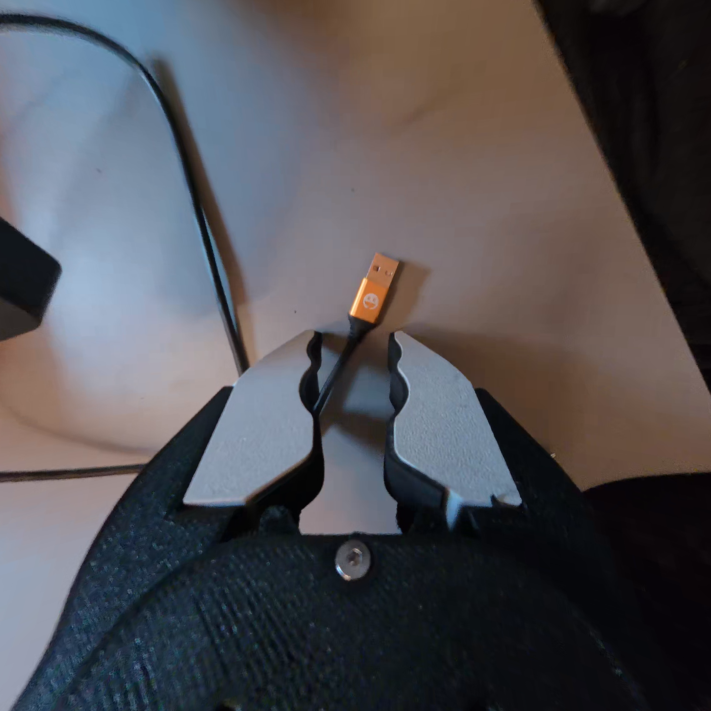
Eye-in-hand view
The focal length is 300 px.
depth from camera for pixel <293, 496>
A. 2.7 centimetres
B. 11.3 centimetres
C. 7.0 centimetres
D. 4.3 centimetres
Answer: C.
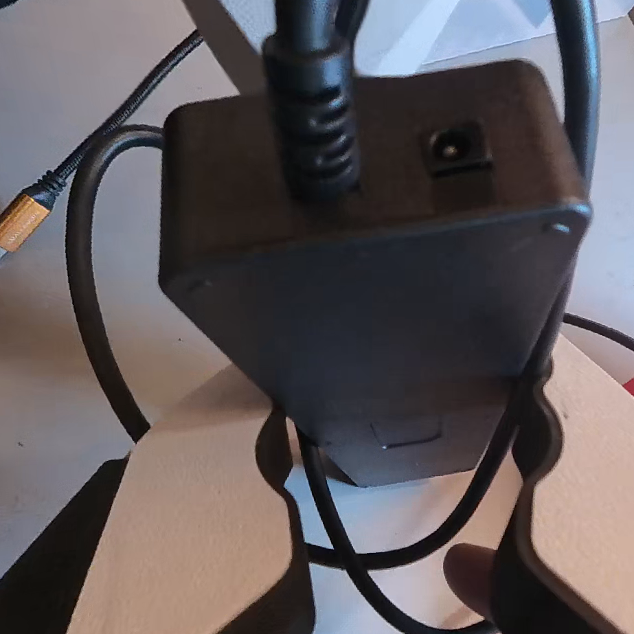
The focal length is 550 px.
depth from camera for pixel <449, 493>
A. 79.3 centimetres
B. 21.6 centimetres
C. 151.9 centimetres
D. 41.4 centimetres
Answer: B.
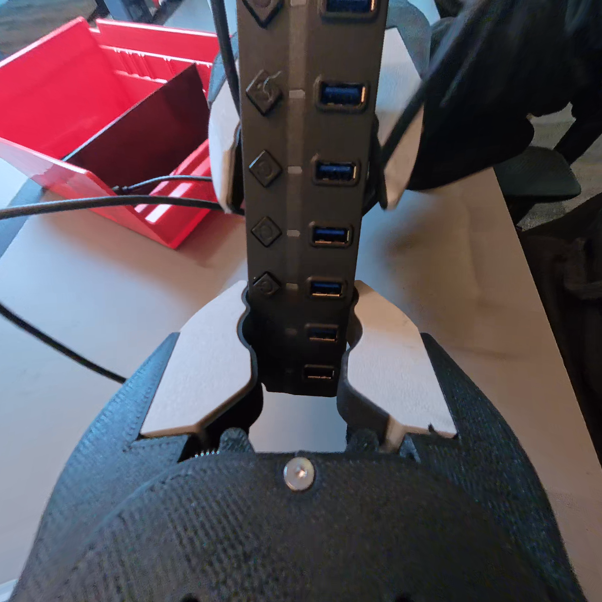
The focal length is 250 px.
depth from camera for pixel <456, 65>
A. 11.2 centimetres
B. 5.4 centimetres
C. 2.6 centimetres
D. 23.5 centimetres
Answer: D.
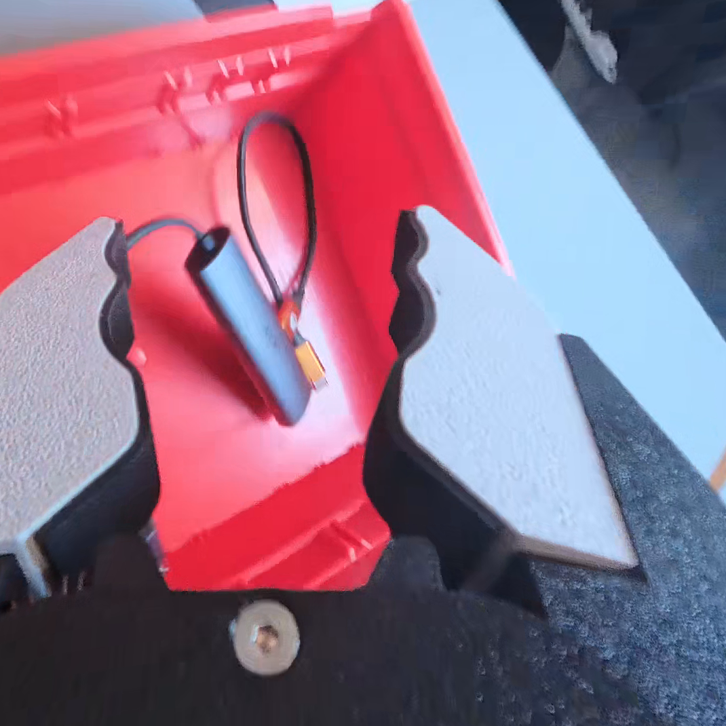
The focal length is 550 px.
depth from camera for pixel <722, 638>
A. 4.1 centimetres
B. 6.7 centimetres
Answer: B.
